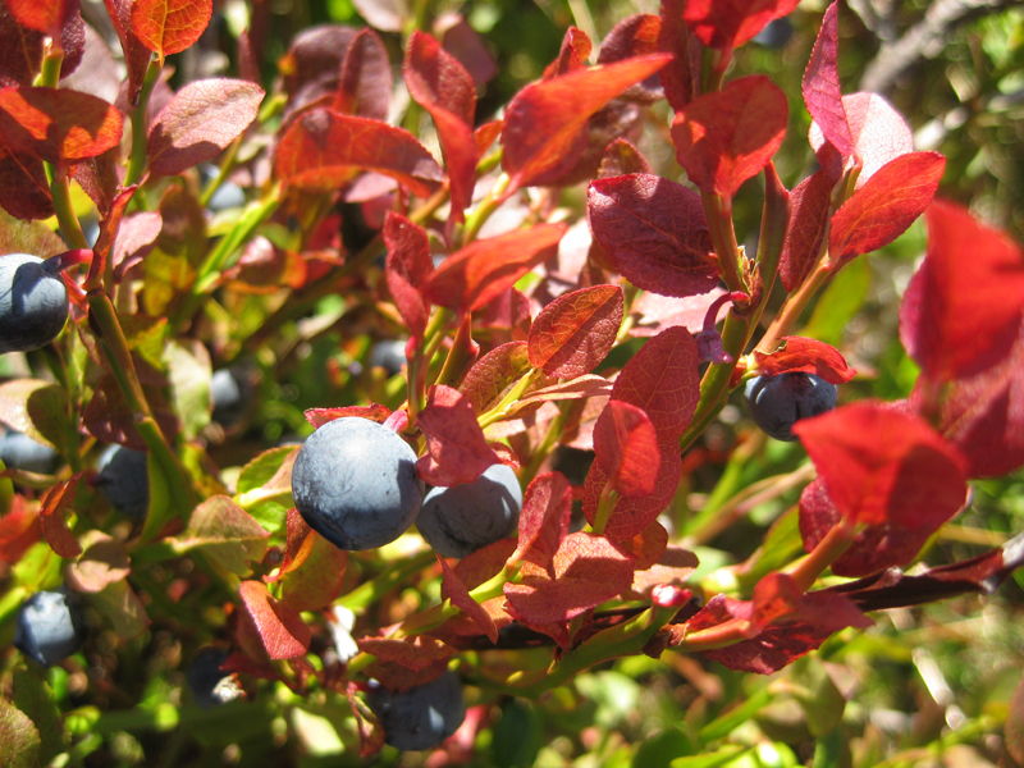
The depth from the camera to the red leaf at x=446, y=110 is 2.2 inches.
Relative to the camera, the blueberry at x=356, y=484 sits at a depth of 2.1 inches.
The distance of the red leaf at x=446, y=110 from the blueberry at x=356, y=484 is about 0.9 inches.
